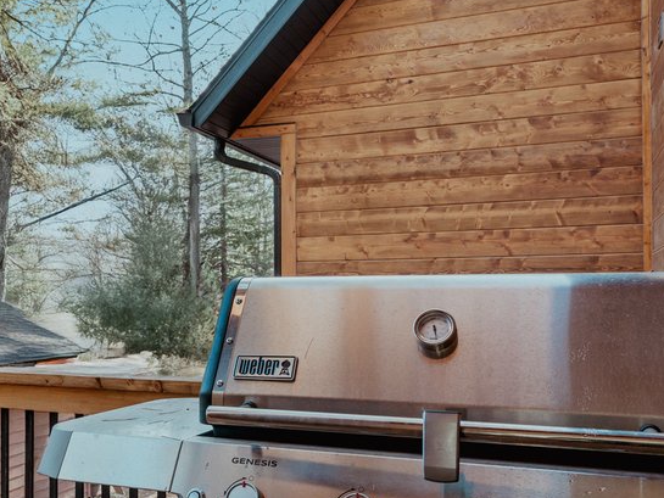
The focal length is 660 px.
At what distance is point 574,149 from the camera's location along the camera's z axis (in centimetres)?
406

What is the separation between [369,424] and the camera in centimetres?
105

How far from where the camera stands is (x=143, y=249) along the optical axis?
36.3 ft

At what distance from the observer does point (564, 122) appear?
4086 mm

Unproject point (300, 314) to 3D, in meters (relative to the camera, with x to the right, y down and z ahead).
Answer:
(-0.06, 0.12, 1.21)

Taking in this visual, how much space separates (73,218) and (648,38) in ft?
32.3

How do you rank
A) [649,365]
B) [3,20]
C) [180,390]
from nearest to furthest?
[649,365] < [180,390] < [3,20]

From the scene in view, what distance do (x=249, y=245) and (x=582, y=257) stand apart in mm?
8222

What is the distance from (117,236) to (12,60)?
582 cm

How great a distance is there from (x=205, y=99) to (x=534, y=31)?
2.00m

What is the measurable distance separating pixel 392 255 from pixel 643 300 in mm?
3212

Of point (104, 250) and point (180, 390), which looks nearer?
point (180, 390)

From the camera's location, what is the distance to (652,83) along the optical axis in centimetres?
380

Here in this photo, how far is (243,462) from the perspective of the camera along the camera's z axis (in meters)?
1.05

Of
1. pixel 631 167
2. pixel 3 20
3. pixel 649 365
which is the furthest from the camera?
pixel 3 20

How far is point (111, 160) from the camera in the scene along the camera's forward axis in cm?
1135

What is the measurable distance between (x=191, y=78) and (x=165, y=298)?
13.3ft

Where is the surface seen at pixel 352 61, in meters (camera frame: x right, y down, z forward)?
(0.11, -1.22, 4.50)

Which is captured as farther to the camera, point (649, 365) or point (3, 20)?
point (3, 20)

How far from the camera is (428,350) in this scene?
3.58 ft

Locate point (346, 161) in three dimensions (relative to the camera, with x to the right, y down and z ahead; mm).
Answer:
(74, -565, 4433)

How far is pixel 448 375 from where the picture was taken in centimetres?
106

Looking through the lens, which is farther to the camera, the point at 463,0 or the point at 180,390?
the point at 463,0
